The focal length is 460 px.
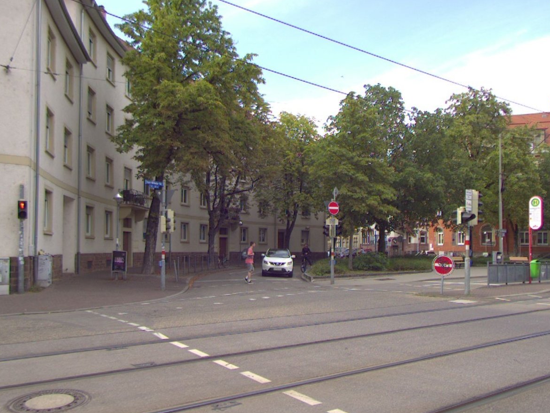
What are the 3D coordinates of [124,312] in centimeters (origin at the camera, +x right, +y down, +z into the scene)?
(-353, 237, 1044)

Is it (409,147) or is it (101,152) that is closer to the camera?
(101,152)

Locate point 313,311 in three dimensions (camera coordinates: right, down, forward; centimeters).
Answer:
(88, 230, 1039)

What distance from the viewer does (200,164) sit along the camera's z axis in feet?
65.4

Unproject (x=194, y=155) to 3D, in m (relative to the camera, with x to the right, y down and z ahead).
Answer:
(-3.55, -2.12, 20.11)

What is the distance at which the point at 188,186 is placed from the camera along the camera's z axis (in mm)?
35300

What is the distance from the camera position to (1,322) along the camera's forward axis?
28.7ft

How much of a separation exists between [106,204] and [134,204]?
91.7 inches

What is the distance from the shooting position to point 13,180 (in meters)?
14.0

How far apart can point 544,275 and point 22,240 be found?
21.6 meters

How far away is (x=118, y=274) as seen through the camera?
21.3m

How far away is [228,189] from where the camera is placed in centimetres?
3747

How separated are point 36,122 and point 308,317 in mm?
12417

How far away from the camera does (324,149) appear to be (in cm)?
3080

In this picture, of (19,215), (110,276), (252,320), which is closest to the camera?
(252,320)

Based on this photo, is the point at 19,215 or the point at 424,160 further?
the point at 424,160

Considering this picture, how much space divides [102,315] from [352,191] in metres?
20.3

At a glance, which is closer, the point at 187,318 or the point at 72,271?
the point at 187,318

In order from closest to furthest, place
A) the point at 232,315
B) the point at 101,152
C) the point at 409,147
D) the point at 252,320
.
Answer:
the point at 252,320, the point at 232,315, the point at 101,152, the point at 409,147

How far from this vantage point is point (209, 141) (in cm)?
1981

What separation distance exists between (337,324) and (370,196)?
2000 cm

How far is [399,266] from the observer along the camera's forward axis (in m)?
29.1

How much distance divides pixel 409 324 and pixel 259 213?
34165 mm
